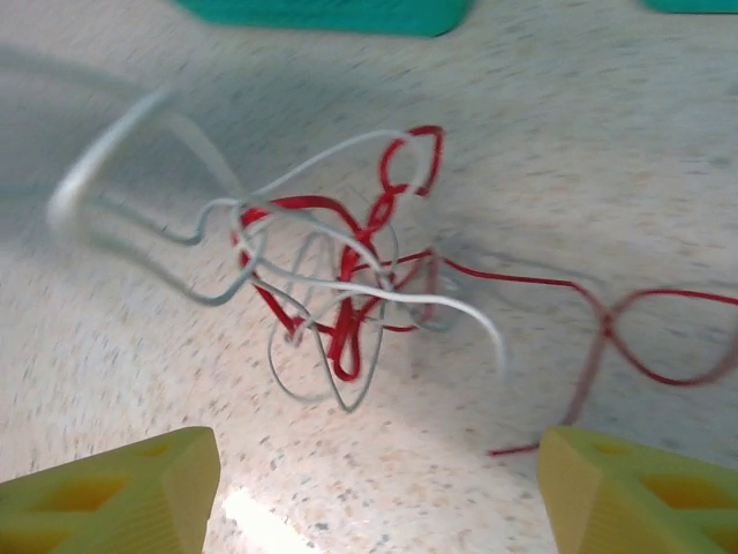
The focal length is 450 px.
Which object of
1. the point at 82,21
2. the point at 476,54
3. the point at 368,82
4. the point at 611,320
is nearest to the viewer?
the point at 611,320

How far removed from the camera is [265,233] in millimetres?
231

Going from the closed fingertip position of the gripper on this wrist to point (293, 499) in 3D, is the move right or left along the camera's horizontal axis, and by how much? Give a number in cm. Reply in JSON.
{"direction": "left", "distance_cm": 3.4}

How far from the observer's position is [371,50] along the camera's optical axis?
9.83 inches

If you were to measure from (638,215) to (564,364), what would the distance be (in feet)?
0.21

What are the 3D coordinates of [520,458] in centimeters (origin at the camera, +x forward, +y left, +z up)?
(16.4, -5.5, -6.5)

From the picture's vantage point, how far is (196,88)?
299mm

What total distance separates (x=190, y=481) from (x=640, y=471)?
77 mm

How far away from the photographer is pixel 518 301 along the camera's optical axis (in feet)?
0.59

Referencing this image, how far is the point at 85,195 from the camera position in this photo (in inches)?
12.16

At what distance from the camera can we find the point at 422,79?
23.1 centimetres

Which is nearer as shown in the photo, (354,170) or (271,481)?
(271,481)

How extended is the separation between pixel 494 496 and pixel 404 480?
0.03 metres

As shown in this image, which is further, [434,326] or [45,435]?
[45,435]

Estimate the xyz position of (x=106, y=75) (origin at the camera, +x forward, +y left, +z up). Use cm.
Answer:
(34.5, 20.4, 15.9)

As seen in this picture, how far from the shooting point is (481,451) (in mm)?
170

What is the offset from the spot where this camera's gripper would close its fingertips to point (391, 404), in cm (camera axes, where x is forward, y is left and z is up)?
(9.5, -0.7, -1.6)

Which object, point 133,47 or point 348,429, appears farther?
point 133,47

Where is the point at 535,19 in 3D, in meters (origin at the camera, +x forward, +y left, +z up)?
(0.216, -0.080, 0.127)

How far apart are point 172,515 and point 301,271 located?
0.509ft

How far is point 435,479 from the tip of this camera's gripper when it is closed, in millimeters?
93

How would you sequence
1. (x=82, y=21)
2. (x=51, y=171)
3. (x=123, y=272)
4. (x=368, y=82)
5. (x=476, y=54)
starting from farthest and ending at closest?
(x=82, y=21), (x=51, y=171), (x=123, y=272), (x=368, y=82), (x=476, y=54)

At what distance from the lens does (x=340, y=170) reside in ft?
0.77

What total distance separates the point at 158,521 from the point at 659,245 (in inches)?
7.04

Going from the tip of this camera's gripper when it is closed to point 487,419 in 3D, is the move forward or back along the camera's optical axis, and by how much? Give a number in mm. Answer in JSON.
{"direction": "forward", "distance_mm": 79}

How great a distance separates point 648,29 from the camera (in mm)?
193

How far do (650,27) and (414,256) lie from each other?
14.2cm
